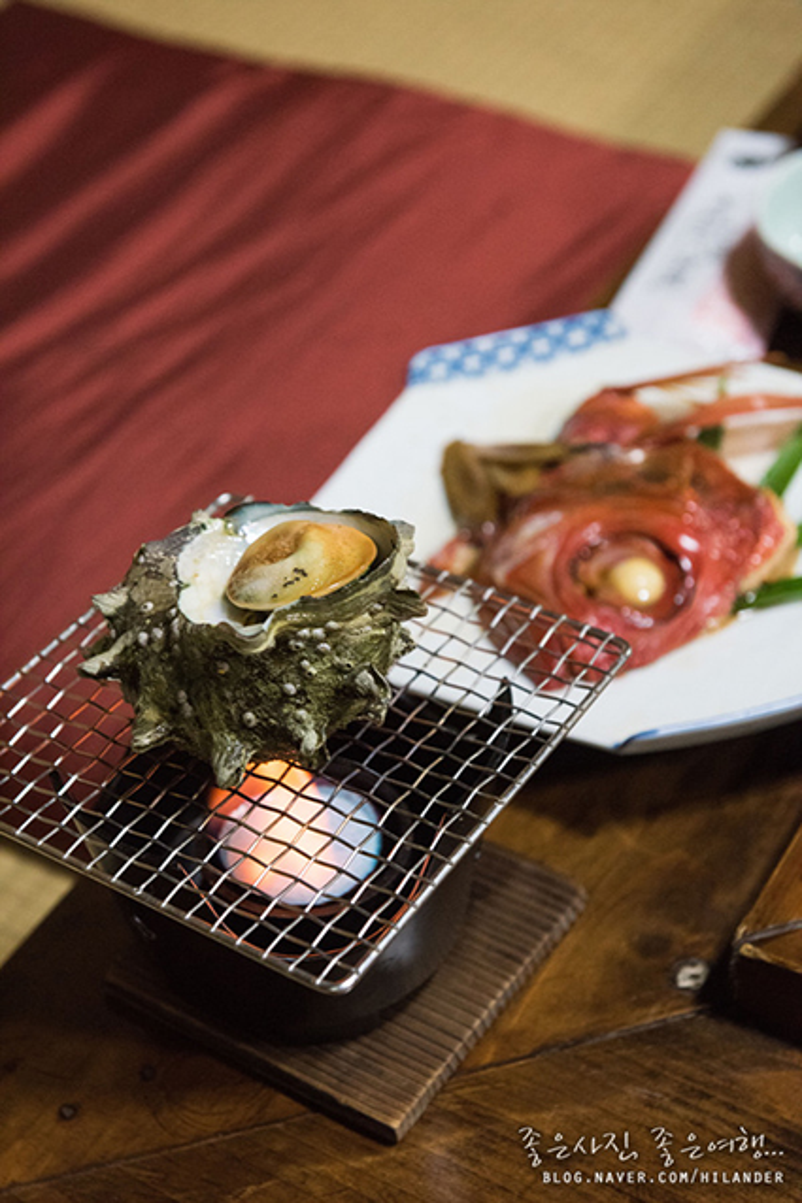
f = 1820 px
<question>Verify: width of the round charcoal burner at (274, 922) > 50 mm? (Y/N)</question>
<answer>Y</answer>
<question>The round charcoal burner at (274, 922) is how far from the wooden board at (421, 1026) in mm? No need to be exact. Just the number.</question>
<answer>66</answer>
